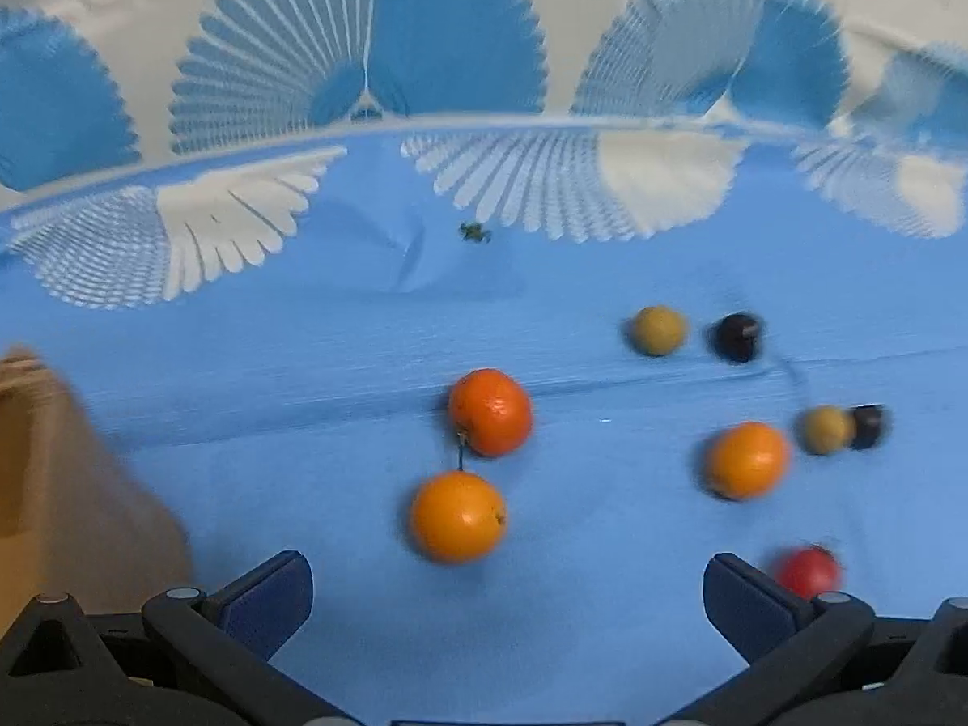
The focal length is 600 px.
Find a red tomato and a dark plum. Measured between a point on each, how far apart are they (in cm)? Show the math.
Red tomato: at (808, 572), depth ≈ 23.6 cm
Dark plum: at (739, 337), depth ≈ 30.8 cm
Difference in the image plane ≈ 11.1 cm
Depth difference = 30.8 − 23.6 = 7.2 cm
Distance = √(difference in the image plane² + depth difference²) = √(11.1² + 7.2²) = 13.2 cm
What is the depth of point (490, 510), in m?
0.237
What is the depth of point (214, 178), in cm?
35.0
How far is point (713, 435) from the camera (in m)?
0.291
